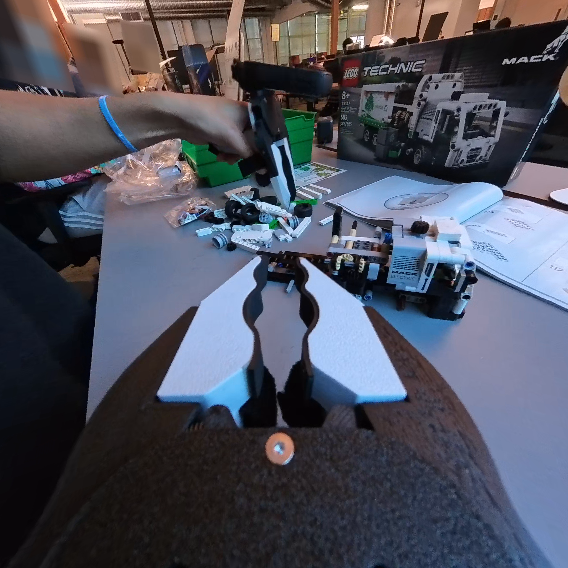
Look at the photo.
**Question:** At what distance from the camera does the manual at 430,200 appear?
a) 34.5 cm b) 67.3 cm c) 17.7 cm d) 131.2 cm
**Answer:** a

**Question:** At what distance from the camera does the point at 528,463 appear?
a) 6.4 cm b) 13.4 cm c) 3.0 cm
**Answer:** b

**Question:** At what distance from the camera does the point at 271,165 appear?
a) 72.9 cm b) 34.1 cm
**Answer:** b

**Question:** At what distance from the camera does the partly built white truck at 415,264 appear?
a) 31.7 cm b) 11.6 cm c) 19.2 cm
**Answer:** c

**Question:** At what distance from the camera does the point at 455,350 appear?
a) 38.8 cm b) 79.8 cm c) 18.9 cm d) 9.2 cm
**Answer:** c

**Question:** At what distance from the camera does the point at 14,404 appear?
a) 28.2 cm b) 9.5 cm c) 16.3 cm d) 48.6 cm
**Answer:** c

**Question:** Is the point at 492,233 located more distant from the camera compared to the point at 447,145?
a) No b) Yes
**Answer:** a

